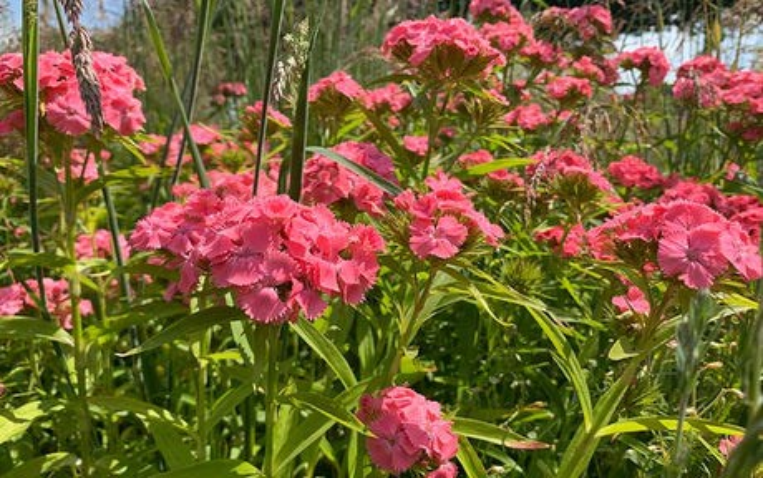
Please work out how wide the pale pink flower at (692, 254) is. (in inches)
Answer:
about 1.1 inches
The pale pink flower at (692, 254) and the clump of flowers at (264, 251): distance? (in inches)
Answer:
about 6.5 inches
What's the distance to the thin green stalk at (201, 395) from the camera position? (in inches)
Answer:
about 16.7 inches
Determine the distance from the green leaf at (669, 427) to the thin green stalk at (201, 395). (in inches)
Answer:
about 7.5 inches
Work out how far the pale pink flower at (692, 254) is from the camera's viewpoint. (in inches)
Answer:
about 15.2 inches
Looking at this picture, how long is the clump of flowers at (264, 251)? (in inches)
Answer:
about 3.4 inches
